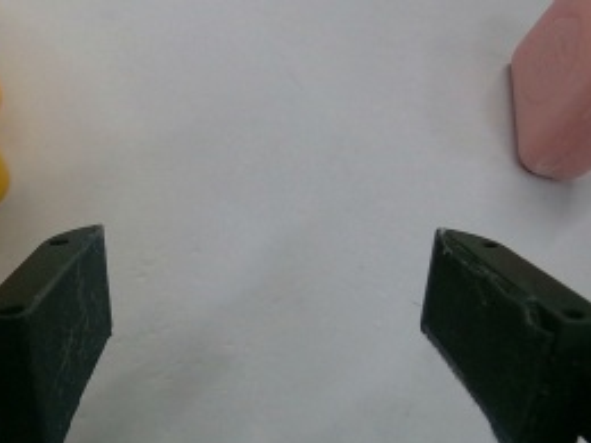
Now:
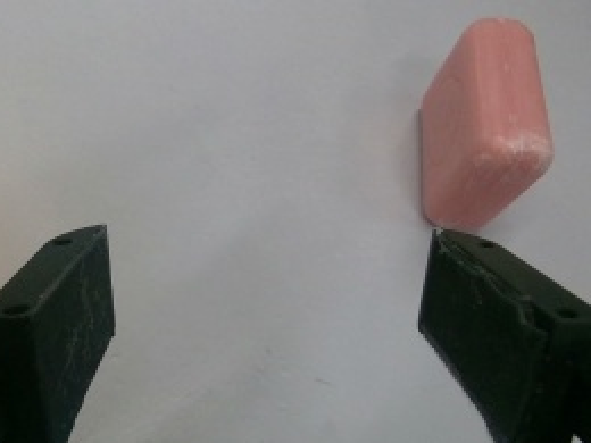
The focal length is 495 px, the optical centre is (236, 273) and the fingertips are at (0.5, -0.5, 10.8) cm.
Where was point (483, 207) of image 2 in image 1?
out of view
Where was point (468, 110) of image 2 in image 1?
[590, 39]
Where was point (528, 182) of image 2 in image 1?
out of view
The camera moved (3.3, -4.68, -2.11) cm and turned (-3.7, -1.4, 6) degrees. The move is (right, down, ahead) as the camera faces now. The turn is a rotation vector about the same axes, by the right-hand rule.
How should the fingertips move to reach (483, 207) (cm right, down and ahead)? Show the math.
Same point in image 1: out of view, so can't triangulate
Depth: about 19.8 cm
Right of the camera = (x - centre x) * depth / focal length = (483 - 236) * 19.8 / 495 = 9.9 cm
Down from the camera = (y - centre y) * depth / focal length = (207 - 273) * 19.8 / 495 = -2.6 cm
From the fingertips = (right, down, depth) - fingertips = (9.9, -2.6, 19.8) - (0.5, -0.5, 10.8) = (9.4, -2.1, 9.0) cm
Would closing now pinch that exact spot? no
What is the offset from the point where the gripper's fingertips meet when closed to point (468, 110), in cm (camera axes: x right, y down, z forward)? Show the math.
Same point in image 1: (590, 39)
Lens distortion: small
Corrected for the turn = (590, 39) rotated by (3.7, 1.4, -6) degrees = (592, -45)
Shift in y = -45 - 110 = -155 px
Pixels from centre = -45 - 273 = -318 px
Depth = (focal length * move down - pixels from centre * move ahead) / shift = (495 * (-4.68) - (-318) * (-2.11)) / (-155) = (-2316.6 - 670.98) / (-155) = -2987.58 / (-155) = 19.3 cm
Right of the camera = (x - centre x) * depth / focal length = (468 - 236) * 19.3 / 495 = 9.0 cm
Down from the camera = (y - centre y) * depth / focal length = (110 - 273) * 19.3 / 495 = -6.4 cm
From the fingertips = (right, down, depth) - fingertips = (9.0, -6.4, 19.3) - (0.5, -0.5, 10.8) = (8.5, -5.9, 8.5) cm
Would closing now pinch that exact spot? no
